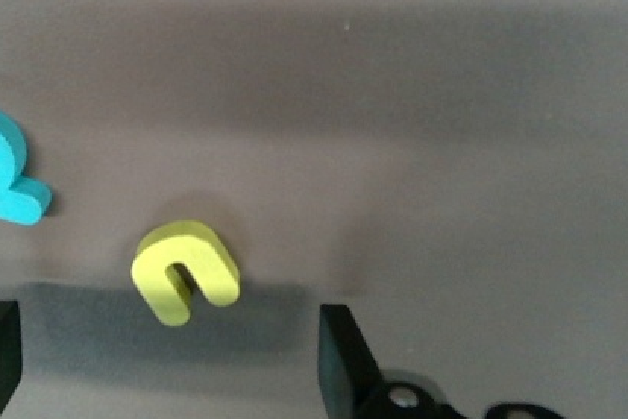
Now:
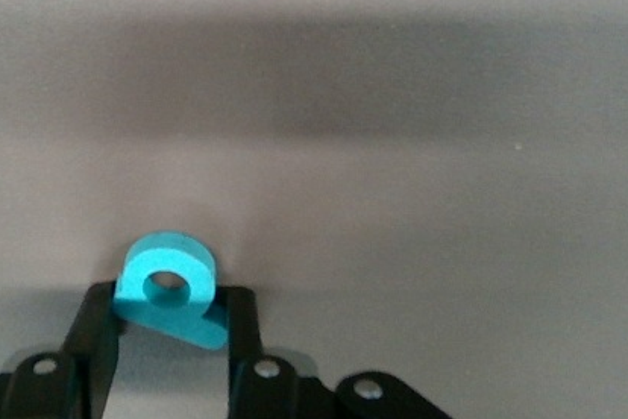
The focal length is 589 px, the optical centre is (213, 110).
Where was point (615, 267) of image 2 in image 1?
[462, 177]
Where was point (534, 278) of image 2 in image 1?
[373, 183]
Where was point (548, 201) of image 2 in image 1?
[386, 95]
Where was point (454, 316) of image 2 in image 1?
[285, 219]
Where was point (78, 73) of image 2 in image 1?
out of view
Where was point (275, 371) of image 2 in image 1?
on the gripper
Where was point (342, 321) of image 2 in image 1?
[164, 215]
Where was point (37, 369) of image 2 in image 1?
on the gripper
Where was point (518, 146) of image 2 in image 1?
[350, 29]
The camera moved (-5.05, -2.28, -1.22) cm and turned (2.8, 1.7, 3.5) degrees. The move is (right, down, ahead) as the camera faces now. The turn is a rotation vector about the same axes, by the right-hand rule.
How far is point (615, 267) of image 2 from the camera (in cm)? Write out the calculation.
In image 1: (462, 177)
Lens distortion: small
With the camera's turn undone = (462, 177) rotated by (-2.8, -1.7, -3.5) degrees = (448, 191)
Parallax in x = 448 - 615 = -167 px
Pixels from centre = 448 - 213 = 235 px
Depth = (focal length * move right - pixels from centre * move ahead) / parallax = (589 * (-5.05) - 235 * (-1.22)) / (-167) = (-2974.45 - (-286.7)) / (-167) = -2687.75 / (-167) = 16.1 cm
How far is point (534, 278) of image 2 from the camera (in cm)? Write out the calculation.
In image 1: (373, 183)
Lens distortion: small
With the camera's turn undone = (373, 183) rotated by (-2.8, -1.7, -3.5) degrees = (360, 202)
Parallax in x = 360 - 534 = -174 px
Pixels from centre = 360 - 213 = 147 px
Depth = (focal length * move right - pixels from centre * move ahead) / parallax = (589 * (-5.05) - 147 * (-1.22)) / (-174) = (-2974.45 - (-179.34)) / (-174) = -2795.11 / (-174) = 16.1 cm
